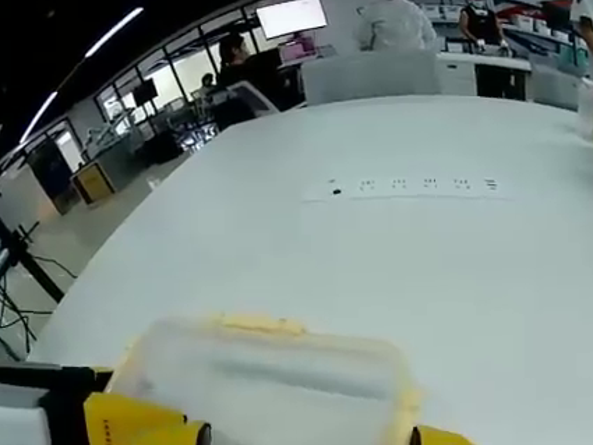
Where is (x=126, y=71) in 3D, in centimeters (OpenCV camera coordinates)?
(-334.8, -326.1, 465.6)

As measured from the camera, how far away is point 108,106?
4817 mm

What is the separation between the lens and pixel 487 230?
26.0 cm

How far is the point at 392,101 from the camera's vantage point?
0.788 metres

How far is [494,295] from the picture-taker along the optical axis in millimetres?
198

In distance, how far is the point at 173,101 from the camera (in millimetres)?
4808

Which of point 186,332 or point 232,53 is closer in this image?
point 186,332

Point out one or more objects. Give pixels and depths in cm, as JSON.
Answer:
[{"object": "white table", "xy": [413, 186], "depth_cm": 36.2}]

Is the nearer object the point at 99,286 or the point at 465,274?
the point at 465,274

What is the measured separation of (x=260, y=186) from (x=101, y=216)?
13.079ft

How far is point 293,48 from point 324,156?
8.624ft

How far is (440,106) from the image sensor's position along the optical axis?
66.7 cm

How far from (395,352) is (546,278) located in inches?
6.43

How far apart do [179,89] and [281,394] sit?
5.966 metres

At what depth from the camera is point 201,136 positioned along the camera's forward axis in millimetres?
4597

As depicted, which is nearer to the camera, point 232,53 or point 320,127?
point 320,127

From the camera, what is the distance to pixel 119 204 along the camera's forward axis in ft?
11.585

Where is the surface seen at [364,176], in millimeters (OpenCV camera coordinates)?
(97, -69, 415)
